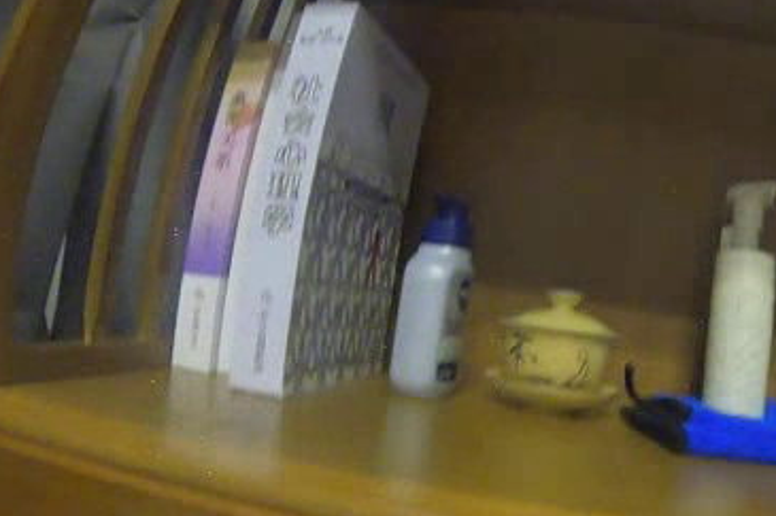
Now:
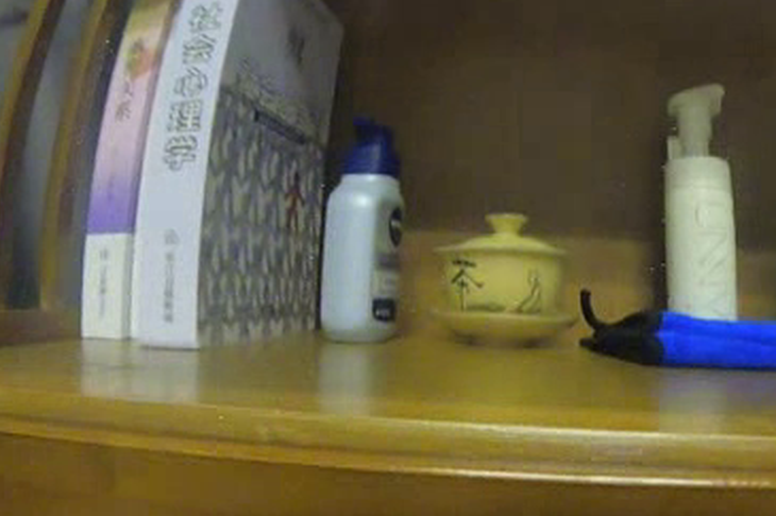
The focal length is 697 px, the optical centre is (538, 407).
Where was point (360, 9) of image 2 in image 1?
[447, 62]
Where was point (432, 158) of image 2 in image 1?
[503, 216]
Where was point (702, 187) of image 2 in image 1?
[747, 281]
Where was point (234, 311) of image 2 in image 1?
[315, 362]
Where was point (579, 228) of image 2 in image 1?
[630, 299]
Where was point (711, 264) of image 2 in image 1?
[746, 356]
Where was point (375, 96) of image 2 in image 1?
[455, 153]
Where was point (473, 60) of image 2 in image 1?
[551, 128]
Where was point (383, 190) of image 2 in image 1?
[456, 261]
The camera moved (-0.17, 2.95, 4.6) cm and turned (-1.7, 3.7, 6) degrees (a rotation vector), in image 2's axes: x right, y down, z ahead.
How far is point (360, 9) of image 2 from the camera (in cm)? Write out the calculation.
Same point in image 1: (447, 62)
Lens distortion: too large to triangulate
Depth: about 44.5 cm
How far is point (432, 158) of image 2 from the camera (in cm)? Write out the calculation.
Same point in image 1: (503, 216)
Lens distortion: too large to triangulate
Depth: about 46.7 cm
